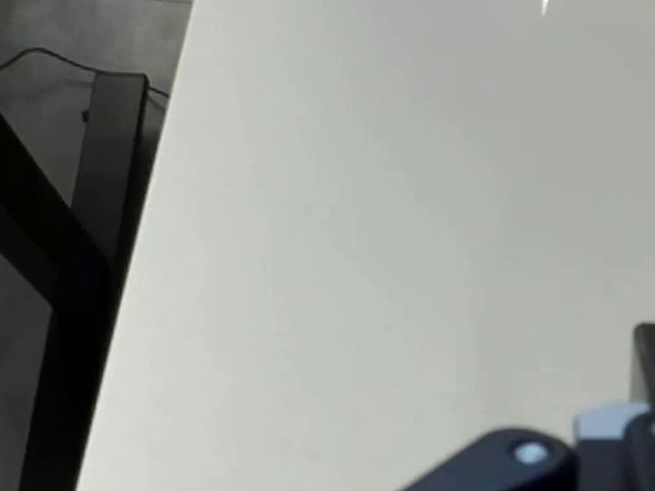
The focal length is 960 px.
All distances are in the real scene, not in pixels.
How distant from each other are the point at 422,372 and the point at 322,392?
0.029 meters

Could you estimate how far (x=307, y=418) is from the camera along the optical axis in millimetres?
274

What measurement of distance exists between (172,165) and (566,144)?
4.87 inches

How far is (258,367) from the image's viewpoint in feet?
0.924

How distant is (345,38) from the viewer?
329 mm

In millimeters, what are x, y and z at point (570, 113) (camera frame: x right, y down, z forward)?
(80, -44, 312)

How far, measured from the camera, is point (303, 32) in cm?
33.1

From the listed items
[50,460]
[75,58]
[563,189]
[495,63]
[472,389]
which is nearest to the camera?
[472,389]

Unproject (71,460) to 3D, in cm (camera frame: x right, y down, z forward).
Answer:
(-26.5, 23.0, 109.1)

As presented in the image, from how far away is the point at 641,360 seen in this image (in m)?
0.148

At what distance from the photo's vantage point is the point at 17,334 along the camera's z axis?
122.9 cm

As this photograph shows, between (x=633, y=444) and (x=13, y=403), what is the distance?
1.154 m

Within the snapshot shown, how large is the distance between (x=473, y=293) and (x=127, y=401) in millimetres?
101

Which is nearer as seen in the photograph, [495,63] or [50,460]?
[495,63]

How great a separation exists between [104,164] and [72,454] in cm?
35.4

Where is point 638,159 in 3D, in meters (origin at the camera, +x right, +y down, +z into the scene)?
(0.101, -0.029, 0.302)

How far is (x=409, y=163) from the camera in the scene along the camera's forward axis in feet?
1.008

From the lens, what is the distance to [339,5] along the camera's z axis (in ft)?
1.098

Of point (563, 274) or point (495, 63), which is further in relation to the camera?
point (495, 63)

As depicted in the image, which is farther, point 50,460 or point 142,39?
point 142,39

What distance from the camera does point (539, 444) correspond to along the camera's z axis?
11.8 cm

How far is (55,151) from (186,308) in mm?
1086

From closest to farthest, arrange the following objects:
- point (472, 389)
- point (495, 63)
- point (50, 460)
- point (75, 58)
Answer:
point (472, 389) < point (495, 63) < point (50, 460) < point (75, 58)
